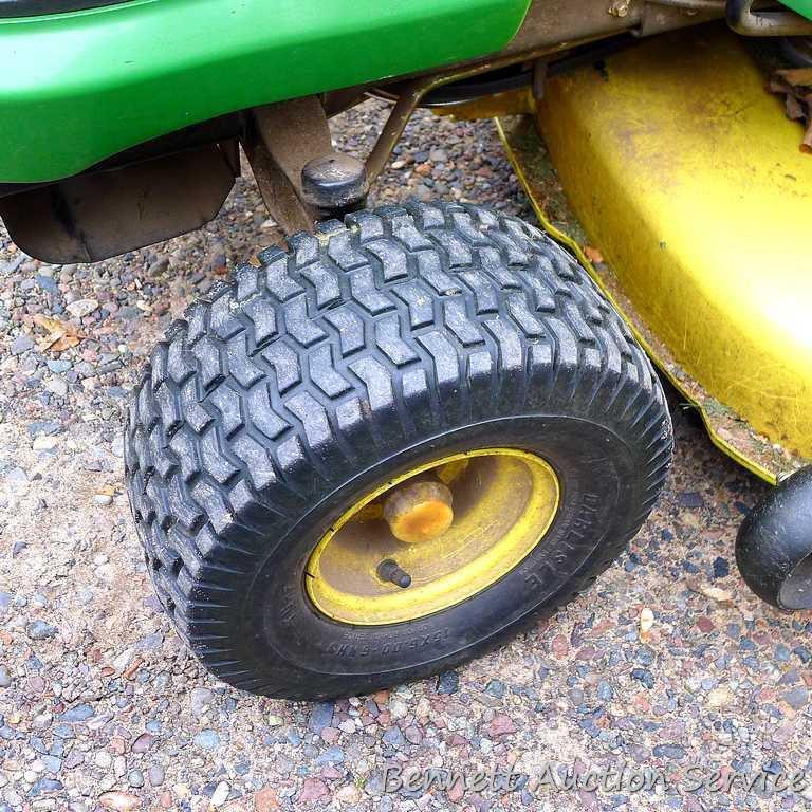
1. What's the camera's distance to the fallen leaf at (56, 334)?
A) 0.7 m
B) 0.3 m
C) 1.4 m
C)
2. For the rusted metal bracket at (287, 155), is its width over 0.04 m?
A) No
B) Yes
B)
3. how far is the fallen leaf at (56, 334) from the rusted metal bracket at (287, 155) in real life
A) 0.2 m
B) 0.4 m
B)
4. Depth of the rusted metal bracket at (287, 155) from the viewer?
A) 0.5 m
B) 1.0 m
B)
